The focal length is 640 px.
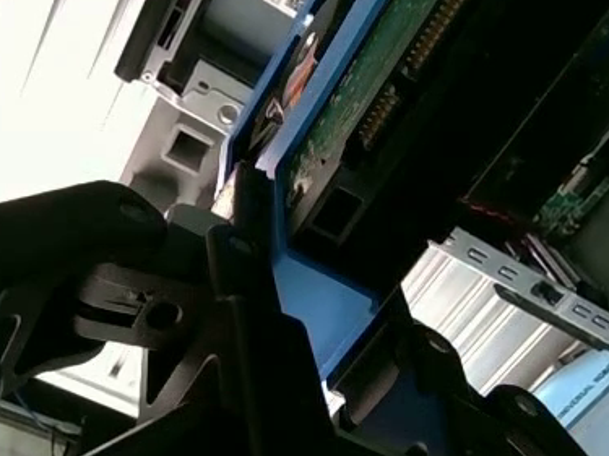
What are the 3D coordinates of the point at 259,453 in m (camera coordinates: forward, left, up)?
(0.072, 0.005, -0.026)

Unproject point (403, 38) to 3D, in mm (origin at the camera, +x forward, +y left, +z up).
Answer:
(125, -18, 35)

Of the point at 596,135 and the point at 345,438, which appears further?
the point at 596,135

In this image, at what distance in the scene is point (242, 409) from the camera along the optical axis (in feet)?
0.256

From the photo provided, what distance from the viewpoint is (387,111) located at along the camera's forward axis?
12.4 centimetres

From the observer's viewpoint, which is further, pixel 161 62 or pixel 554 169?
pixel 554 169

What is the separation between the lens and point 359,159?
127 mm

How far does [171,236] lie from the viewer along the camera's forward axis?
4.44 inches

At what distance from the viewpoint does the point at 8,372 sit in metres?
0.088

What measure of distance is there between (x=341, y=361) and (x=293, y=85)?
9.5cm

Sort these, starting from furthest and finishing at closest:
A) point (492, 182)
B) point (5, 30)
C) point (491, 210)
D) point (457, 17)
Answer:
point (492, 182) > point (5, 30) > point (491, 210) > point (457, 17)

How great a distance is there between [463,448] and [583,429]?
0.588 m

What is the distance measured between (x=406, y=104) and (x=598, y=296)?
329mm

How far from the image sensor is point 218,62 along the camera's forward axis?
31.1 cm

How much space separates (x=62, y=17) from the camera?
0.449 metres

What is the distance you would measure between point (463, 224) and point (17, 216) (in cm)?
28.7

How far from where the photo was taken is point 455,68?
116 millimetres

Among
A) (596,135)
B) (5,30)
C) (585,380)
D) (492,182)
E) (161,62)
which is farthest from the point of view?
(585,380)

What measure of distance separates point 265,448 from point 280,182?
0.088m

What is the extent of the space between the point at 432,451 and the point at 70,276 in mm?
61

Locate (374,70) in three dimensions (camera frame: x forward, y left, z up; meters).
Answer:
(0.132, -0.014, 0.031)

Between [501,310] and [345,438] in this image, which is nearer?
[345,438]

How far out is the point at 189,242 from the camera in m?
0.114
